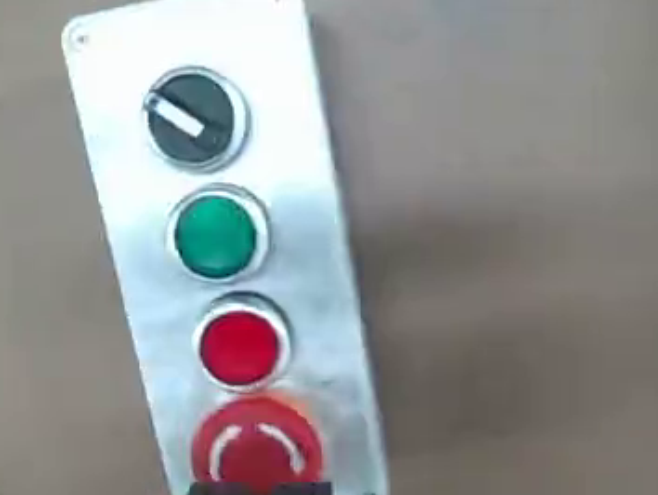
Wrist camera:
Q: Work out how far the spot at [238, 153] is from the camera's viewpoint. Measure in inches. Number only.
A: 8.2
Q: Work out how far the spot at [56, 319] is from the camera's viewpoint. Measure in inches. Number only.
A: 11.4
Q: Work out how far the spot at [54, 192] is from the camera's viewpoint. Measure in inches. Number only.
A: 11.1
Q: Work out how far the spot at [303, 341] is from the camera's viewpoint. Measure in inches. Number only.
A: 8.6
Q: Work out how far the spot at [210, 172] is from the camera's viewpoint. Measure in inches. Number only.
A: 8.2
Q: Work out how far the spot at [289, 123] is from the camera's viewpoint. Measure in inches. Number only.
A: 8.2
